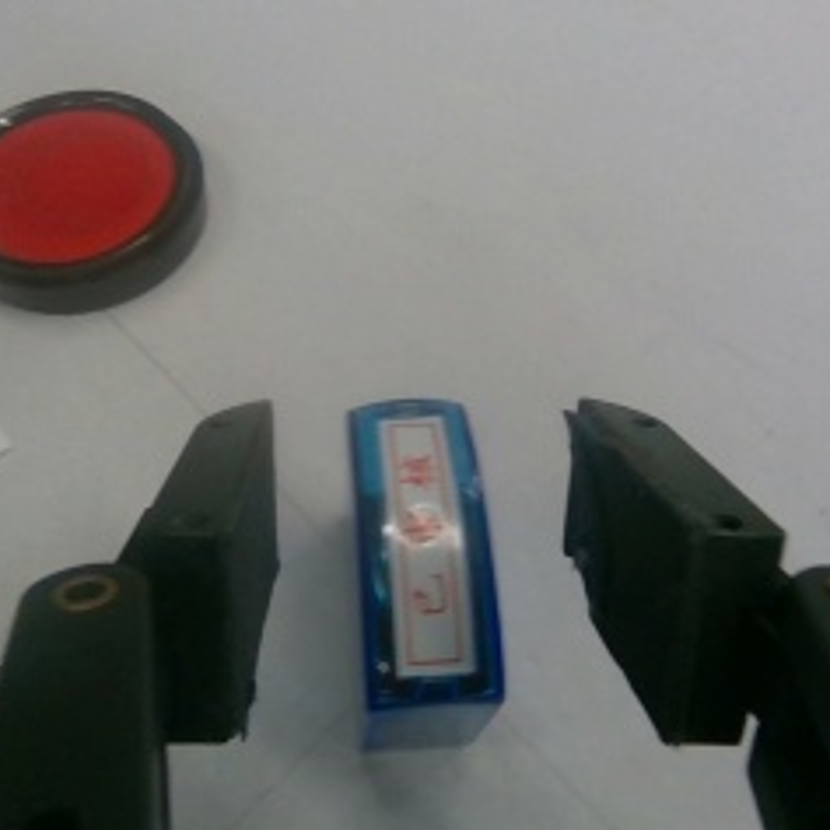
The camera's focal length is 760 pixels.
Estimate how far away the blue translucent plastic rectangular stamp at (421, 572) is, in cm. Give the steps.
Actual size ~ 1.8 cm
Edges: (361, 575), (490, 569)
Size in the image = sqrt((490 - 361)**2 + (575 - 569)**2) = 129 px
Distance = focal length * actual size / size in the image = 760 * 1.8 / 129 = 10.6 cm
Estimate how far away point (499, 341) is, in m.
0.19
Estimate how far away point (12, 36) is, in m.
0.25
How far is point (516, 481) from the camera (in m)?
0.17
